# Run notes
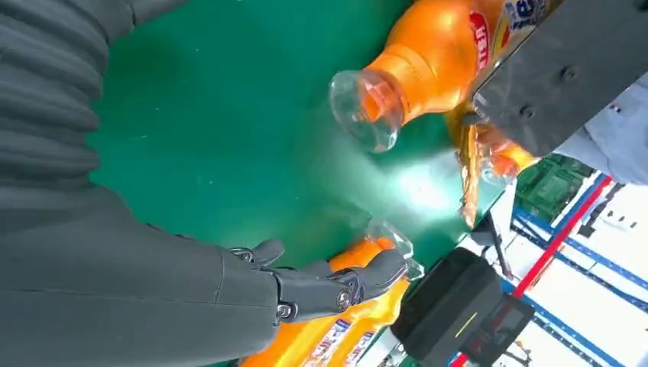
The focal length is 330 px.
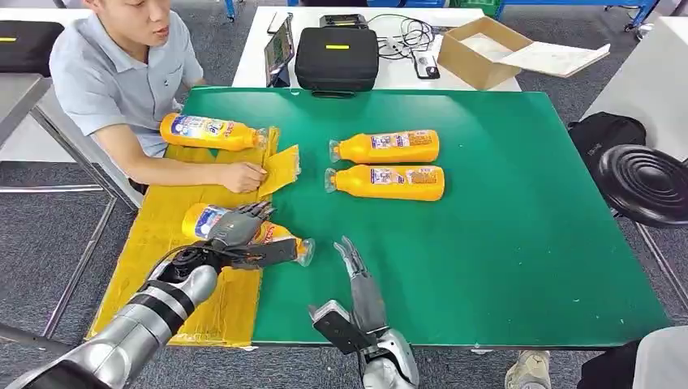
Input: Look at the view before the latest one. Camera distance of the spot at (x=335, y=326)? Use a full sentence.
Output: The camera is separated from the spot at (x=335, y=326) by 0.34 m.
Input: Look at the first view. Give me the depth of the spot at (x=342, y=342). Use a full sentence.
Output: In camera coordinates, the spot at (x=342, y=342) has a depth of 0.38 m.
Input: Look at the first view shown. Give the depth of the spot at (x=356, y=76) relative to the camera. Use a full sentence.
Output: The spot at (x=356, y=76) has a depth from the camera of 0.21 m.
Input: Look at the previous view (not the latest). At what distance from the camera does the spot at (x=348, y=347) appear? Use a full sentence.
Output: Seen from the camera, the spot at (x=348, y=347) lies at a depth of 0.40 m.
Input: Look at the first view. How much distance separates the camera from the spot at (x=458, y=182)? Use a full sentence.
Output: The spot at (x=458, y=182) lies at roughly 0.51 m from the camera.
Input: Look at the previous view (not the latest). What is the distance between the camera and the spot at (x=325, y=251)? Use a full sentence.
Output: The z-distance from the camera to the spot at (x=325, y=251) is 0.36 m.
